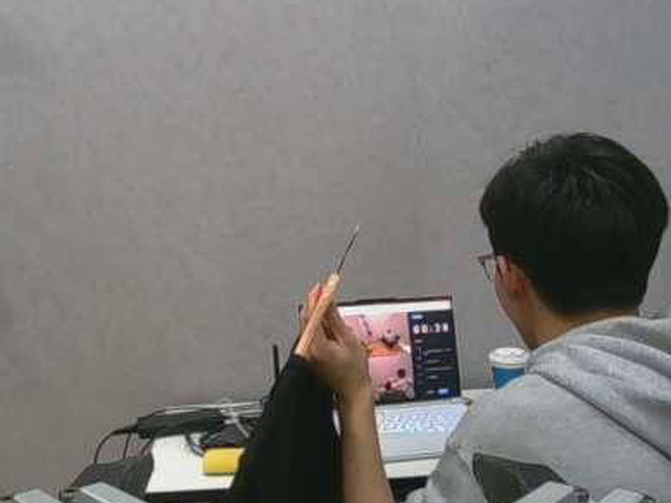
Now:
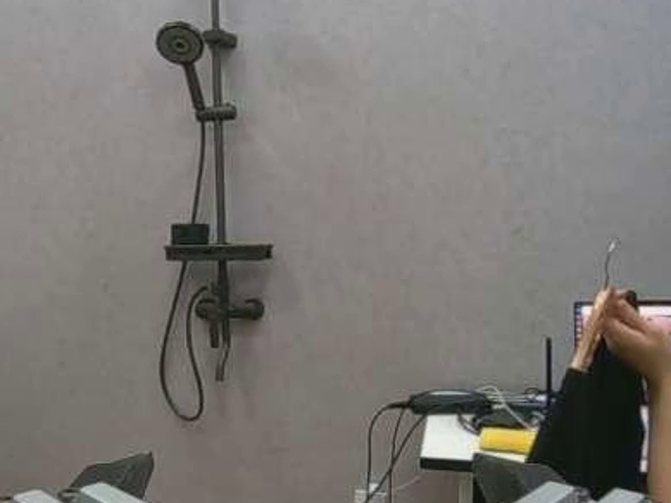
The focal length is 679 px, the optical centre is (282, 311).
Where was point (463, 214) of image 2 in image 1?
[186, 217]
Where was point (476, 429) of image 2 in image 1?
[203, 451]
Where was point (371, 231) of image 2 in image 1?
[88, 238]
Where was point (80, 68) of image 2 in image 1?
out of view
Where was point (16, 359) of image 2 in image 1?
out of view
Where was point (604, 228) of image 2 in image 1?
[327, 227]
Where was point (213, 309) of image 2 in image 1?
out of view
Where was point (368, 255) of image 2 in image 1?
[86, 265]
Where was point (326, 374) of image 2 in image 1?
[50, 401]
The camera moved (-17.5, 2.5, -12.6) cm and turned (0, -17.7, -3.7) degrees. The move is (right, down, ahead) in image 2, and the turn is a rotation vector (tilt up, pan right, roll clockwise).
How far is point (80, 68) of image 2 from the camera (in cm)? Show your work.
In image 1: out of view, so can't triangulate
Depth by eye ≈ 193.9 cm
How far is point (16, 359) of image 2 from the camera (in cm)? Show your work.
In image 1: out of view, so can't triangulate
Depth by eye ≈ 213.9 cm
